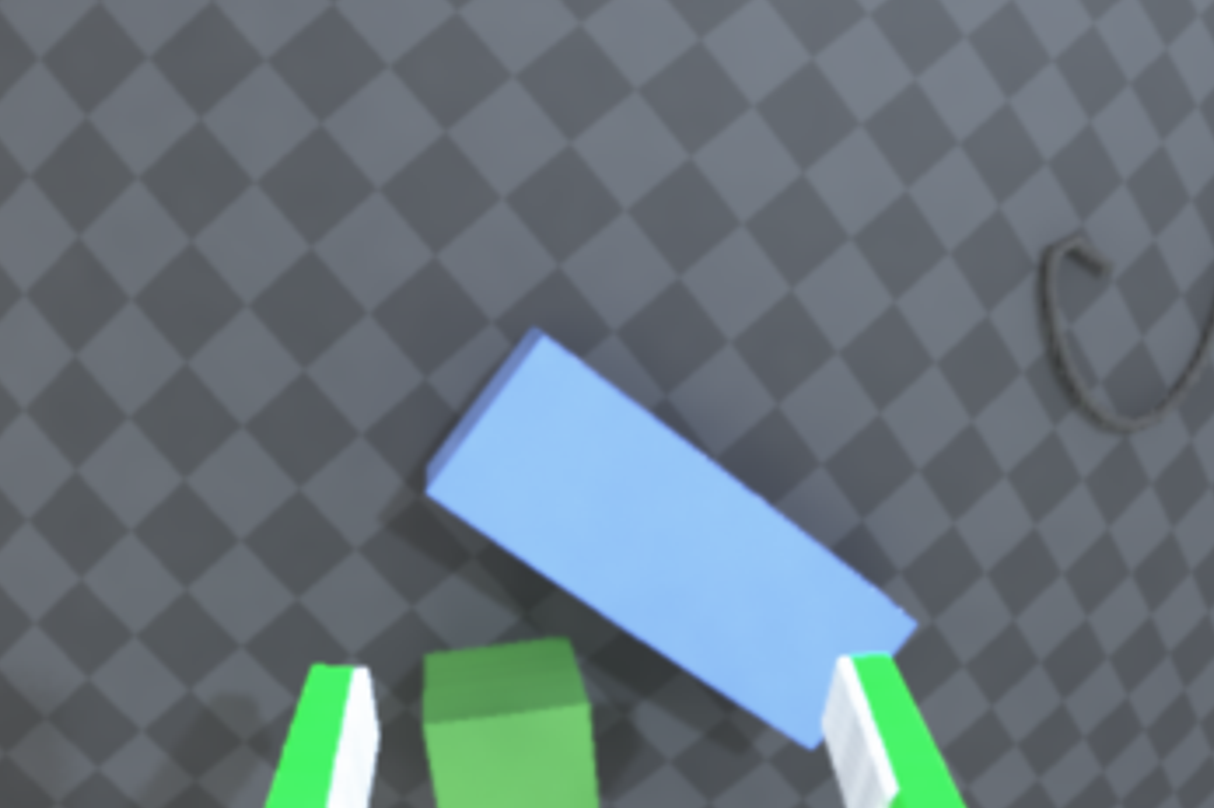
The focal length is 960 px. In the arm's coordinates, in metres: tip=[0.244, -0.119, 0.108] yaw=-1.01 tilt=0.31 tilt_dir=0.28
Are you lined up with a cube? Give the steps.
Cube: at (509, 746)
Spot straight below the gripper: (565, 587)
Offset right in the picture ≈ -0.013 m
Offset up in the picture ≈ -0.018 m
Picture right, in the arm's axes = (cos(yaw), sin(yaw)) = (cos(-1.01), sin(-1.01)) = (0.532, -0.847)
Picture up, in the arm's axes = (-sin(yaw), cos(yaw)) = (0.847, 0.532)
Move = offset right · picture right + offset up · picture up = -0.013 · (0.532, -0.847) + (-0.018) · (0.847, 0.532) = (-0.022, 0.001) m
New position = tip + move = (0.244, -0.119) + (-0.022, 0.001) = (0.222, -0.118) m
Distance to move = √((-0.022)² + 0.001²) = 0.022 m
Lined up (within 0.02 m)? 0.022 ≥ 0.02, so no
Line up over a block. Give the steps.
Block: at (659, 536)
Spot straight below the gripper: (565, 587)
Offset right in the picture ≈ 0.015 m
Offset up in the picture ≈ 0.016 m
Picture right, in the arm's axes = (cos(yaw), sin(yaw)) = (cos(-1.01), sin(-1.01)) = (0.532, -0.847)
Picture up, in the arm's axes = (-sin(yaw), cos(yaw)) = (0.847, 0.532)
Move = offset right · picture right + offset up · picture up = 0.015 · (0.532, -0.847) + 0.016 · (0.847, 0.532) = (0.022, -0.004) m
New position = tip + move = (0.244, -0.119) + (0.022, -0.004) = (0.266, -0.123) m
Distance to move = √(0.022² + (-0.004)²) = 0.022 m
Lined up before moving (within 0.02 m)? 0.022 ≥ 0.02, so no
